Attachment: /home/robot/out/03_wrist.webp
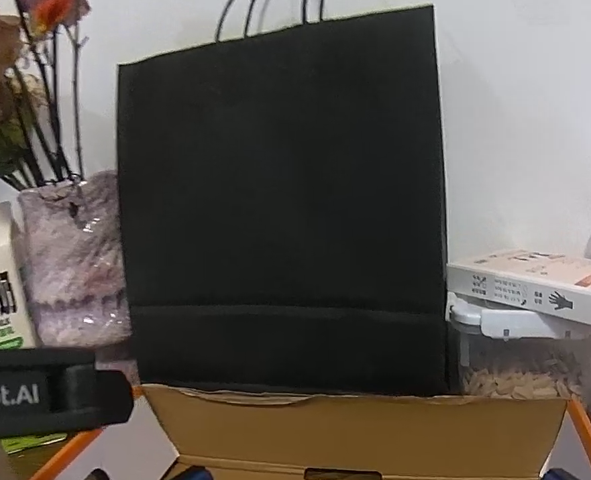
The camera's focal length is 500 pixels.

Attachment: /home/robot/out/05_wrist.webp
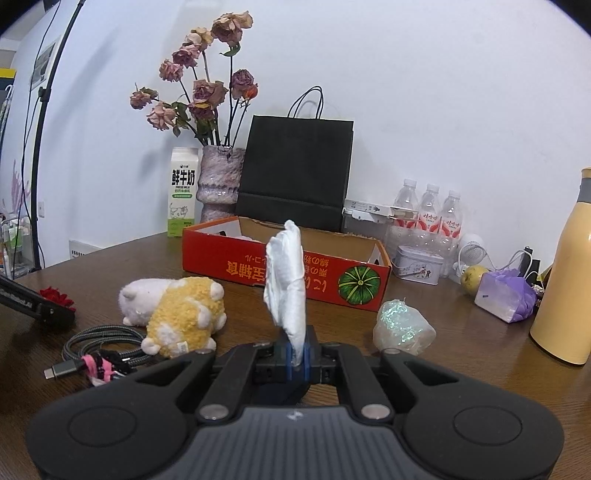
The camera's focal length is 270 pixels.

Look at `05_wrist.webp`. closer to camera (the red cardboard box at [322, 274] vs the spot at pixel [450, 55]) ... red cardboard box at [322, 274]
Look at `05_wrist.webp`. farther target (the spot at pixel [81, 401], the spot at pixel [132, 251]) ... spot at pixel [132, 251]
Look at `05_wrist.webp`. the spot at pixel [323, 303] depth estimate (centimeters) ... 38.8
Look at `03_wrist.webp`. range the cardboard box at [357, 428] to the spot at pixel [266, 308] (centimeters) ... 10.5
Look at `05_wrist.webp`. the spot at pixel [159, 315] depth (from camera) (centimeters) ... 20.1
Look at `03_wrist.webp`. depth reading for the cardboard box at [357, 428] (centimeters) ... 32.1
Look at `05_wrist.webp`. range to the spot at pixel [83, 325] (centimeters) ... 22.8
